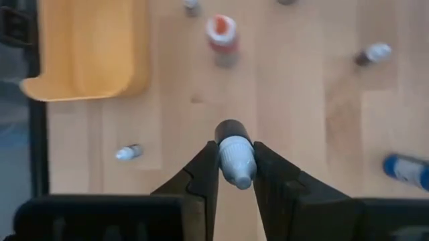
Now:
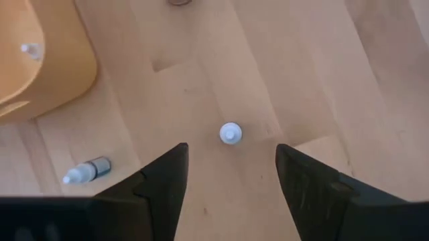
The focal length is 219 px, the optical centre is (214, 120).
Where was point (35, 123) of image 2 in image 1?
[100, 103]
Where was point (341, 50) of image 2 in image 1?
[312, 134]
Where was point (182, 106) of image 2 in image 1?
[201, 131]
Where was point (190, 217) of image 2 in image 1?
hidden
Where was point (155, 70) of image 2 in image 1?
[192, 102]
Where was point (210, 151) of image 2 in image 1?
hidden
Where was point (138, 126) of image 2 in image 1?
[168, 132]
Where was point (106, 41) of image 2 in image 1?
[166, 69]
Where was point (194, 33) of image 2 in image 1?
[226, 87]
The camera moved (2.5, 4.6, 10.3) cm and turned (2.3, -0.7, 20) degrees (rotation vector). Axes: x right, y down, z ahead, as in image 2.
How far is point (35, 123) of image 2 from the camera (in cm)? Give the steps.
Match in image 1: (100, 103)
Lens distortion: small
With the camera's turn undone = (100, 103) rotated by (-2.3, 0.7, -20) degrees = (106, 151)
Shift in x = 106 − 35 = 71 px
Pixels from centre = 106 − 214 = -108 px
Depth = (focal length × move right − pixels from centre × move ahead) ÷ shift = (219 × 2.5 − (-108) × 10.3) ÷ 71 = (547.5 − (-1112.4)) ÷ 71 = 1659.9 ÷ 71 = 23.4 cm
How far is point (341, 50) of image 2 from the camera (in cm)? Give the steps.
Match in image 1: (312, 134)
Lens distortion: small
With the camera's turn undone = (312, 134) rotated by (-2.3, 0.7, -20) degrees = (316, 108)
Shift in y = 108 − 50 = 58 px
Pixels from centre = 108 − 120 = -12 px
Depth = (focal length × move down − pixels from centre × move ahead) ÷ shift = (219 × 4.6 − (-12) × 10.3) ÷ 58 = (1007.4 − (-123.6)) ÷ 58 = 1131 ÷ 58 = 19.5 cm
